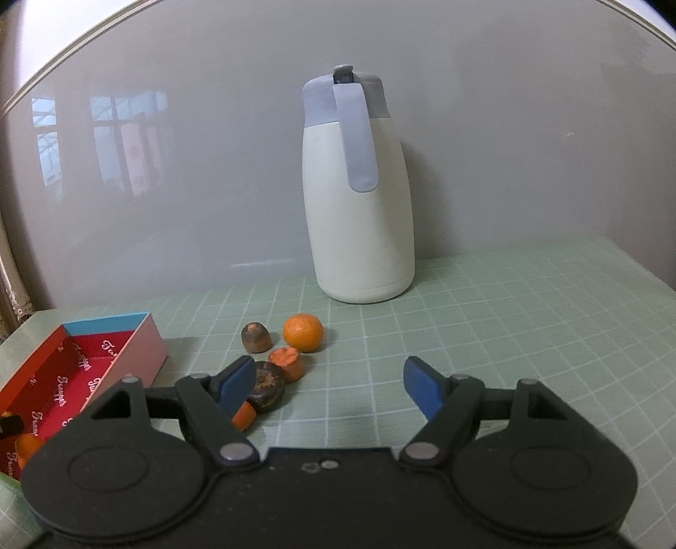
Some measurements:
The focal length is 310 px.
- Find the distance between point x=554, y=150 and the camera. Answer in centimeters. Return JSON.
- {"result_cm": 39.3}
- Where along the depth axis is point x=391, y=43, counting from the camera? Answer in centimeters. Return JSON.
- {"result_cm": 34.9}
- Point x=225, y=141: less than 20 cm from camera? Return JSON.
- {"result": false}
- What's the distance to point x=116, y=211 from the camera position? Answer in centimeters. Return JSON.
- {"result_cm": 47.4}
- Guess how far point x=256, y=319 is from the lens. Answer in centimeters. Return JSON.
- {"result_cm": 38.6}
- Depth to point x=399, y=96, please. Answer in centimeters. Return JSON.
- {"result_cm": 38.5}
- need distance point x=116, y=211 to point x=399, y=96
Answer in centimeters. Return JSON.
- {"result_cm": 52.2}
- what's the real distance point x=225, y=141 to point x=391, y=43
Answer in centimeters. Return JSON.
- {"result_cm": 29.1}
